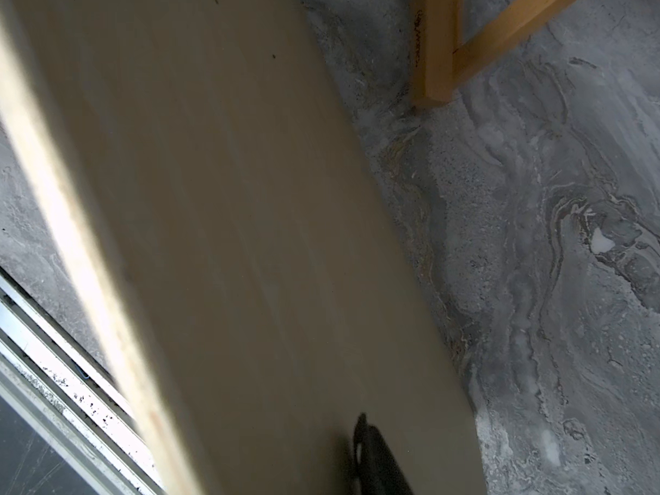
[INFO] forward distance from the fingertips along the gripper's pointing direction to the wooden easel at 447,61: 10.0 in
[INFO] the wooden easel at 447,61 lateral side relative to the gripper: Right
